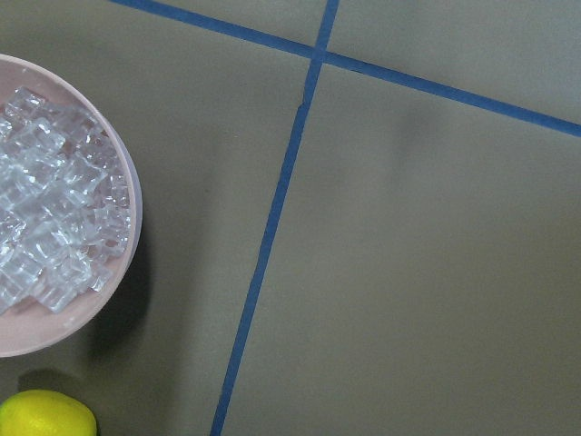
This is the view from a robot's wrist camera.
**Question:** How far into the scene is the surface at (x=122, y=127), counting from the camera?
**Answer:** Somewhere near 36.4 centimetres.

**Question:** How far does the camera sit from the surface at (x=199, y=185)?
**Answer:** Looks like 37.1 centimetres.

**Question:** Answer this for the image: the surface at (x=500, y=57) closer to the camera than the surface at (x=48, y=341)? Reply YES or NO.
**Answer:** NO

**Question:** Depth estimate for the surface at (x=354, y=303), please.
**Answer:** The surface at (x=354, y=303) sits about 38.4 centimetres away.

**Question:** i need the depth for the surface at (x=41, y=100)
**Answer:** It's about 31.5 centimetres away.

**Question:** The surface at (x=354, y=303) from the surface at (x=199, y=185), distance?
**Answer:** That's roughly 17.6 centimetres.

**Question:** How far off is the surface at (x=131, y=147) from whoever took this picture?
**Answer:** The depth is 36.6 centimetres.

